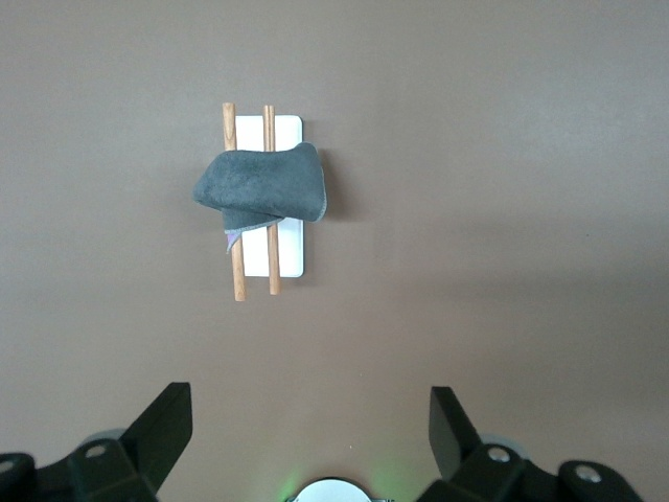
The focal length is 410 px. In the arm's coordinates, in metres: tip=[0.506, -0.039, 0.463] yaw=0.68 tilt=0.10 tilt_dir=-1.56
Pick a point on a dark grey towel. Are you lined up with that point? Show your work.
Dark grey towel: pixel (258, 188)
Spot straight below the gripper: (350, 245)
Offset right in the picture ≈ -0.101 m
Offset up in the picture ≈ 0.090 m
Picture right, in the arm's axes = (cos(yaw), sin(yaw)) = (cos(0.68), sin(0.68)) = (0.778, 0.629)
Picture up, in the arm's axes = (-sin(yaw), cos(yaw)) = (-0.629, 0.778)
Move = offset right * picture right + offset up * picture up = -0.101 * (0.778, 0.629) + 0.090 * (-0.629, 0.778) = (-0.135, 0.006) m
New position = tip + move = (0.506, -0.039) + (-0.135, 0.006) = (0.371, -0.033) m
Distance to move = sqrt((-0.135)^2 + 0.006^2) = 0.135 m
Lined up (within 0.02 m)? 0.135 >= 0.02, so no
